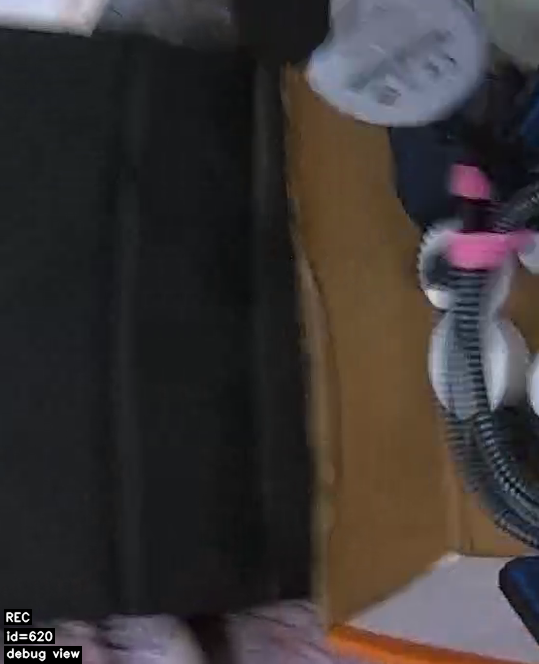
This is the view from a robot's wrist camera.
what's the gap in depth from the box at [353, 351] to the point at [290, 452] roughly 4.6 cm
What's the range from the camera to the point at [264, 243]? roughly 32.5 cm
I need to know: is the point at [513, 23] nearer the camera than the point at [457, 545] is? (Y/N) Y
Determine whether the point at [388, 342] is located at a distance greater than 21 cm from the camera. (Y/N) Y
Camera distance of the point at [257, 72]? roughly 32.8 cm
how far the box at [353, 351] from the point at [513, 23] roughly 13.3 cm
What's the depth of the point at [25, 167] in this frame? roughly 27.9 cm
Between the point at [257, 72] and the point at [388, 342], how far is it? roughly 14.6 cm
